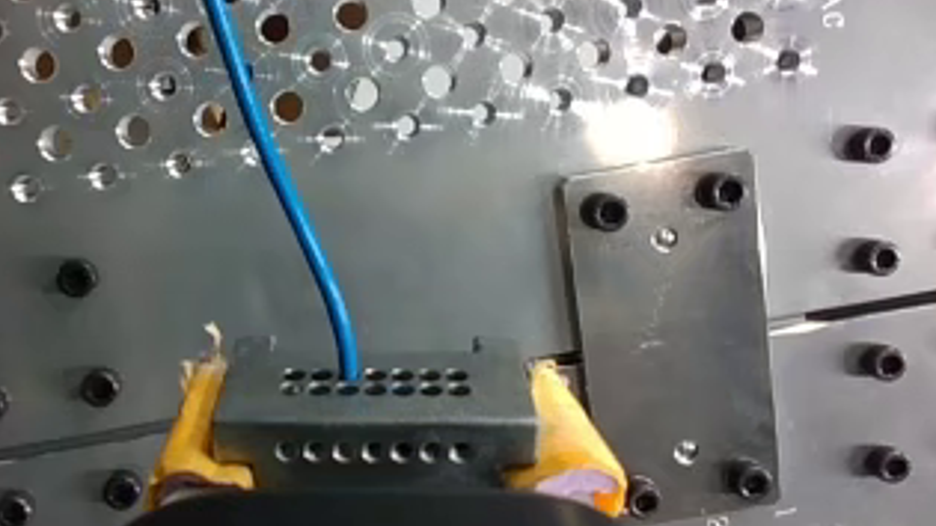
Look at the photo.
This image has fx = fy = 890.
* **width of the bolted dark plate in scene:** 0.05m
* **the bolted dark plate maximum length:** 0.10m
